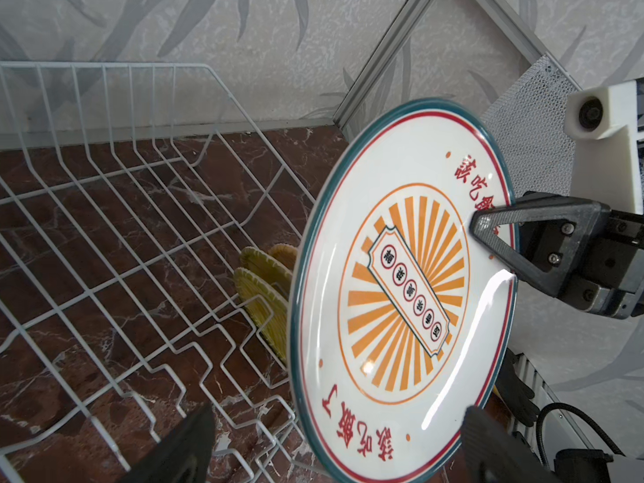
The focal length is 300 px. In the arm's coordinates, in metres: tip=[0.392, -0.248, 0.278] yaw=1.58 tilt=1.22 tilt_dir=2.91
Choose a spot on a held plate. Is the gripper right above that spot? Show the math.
Held plate: at (401, 288)
Where the gripper would land: (297, 436)
Offset right in the image ≈ 0.051 m
Offset up in the image ≈ 0.072 m
Image right, in the arm's axes = (cos(yaw), sin(yaw)) = (cos(1.58), sin(1.58)) = (-0.009, 1.000)
Image up, in the arm's axes = (-sin(yaw), cos(yaw)) = (-1.000, -0.009)
Move = offset right * image right + offset up * image up = 0.051 * (-0.009, 1.000) + 0.072 * (-1.000, -0.009) = (-0.072, 0.050) m
New position = tip + move = (0.392, -0.248) + (-0.072, 0.050) = (0.320, -0.198) m
Distance to move = sqrt((-0.072)^2 + 0.050^2) = 0.088 m
Lined up (within 0.02 m)? 0.088 >= 0.02, so no
